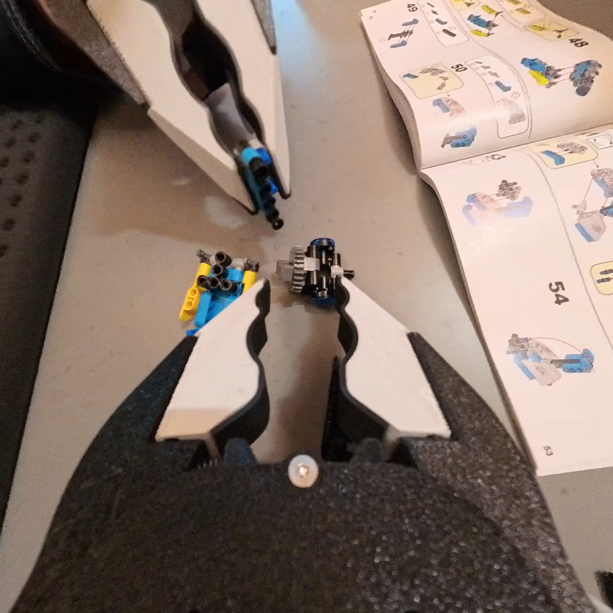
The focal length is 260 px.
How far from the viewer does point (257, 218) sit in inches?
7.41

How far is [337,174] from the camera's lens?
18.9 centimetres

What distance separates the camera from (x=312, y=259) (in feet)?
0.48

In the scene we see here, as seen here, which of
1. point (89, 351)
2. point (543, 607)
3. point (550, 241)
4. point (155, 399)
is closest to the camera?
point (543, 607)

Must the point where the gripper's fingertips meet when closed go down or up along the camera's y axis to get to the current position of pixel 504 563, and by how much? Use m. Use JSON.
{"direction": "down", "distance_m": 0.055}

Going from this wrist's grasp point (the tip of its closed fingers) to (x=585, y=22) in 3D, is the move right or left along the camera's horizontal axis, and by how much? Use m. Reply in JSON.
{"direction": "right", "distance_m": 0.210}

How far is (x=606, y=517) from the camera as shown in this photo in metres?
0.11

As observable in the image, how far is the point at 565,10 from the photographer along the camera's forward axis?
199 mm

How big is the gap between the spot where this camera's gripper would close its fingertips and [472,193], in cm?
11.2

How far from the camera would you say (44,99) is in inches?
9.20

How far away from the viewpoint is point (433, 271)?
158 millimetres

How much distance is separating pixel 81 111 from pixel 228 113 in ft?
0.46

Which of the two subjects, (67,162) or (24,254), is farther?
(67,162)

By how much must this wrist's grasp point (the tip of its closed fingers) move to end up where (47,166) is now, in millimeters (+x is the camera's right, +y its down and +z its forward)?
(-210, -99, 58)

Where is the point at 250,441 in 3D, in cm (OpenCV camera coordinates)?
(-1.6, 4.0, 7.6)

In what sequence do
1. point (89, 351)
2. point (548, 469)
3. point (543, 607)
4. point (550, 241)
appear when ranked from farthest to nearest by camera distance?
point (89, 351) → point (550, 241) → point (548, 469) → point (543, 607)

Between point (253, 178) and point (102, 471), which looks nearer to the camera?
point (102, 471)

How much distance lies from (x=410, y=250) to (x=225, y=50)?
0.469 feet

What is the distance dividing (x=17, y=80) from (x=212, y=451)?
14.06 inches

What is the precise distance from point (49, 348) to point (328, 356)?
0.644 ft

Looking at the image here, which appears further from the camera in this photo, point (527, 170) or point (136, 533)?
point (527, 170)

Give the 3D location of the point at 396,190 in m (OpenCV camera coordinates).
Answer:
(0.062, -0.081, 0.178)

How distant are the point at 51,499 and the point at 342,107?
0.33 meters

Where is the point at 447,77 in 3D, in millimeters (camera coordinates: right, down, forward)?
(96, -156, 175)

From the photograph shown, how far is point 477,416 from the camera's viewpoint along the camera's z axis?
2.59 inches

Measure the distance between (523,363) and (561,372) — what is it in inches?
0.69

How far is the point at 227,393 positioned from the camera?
72 mm
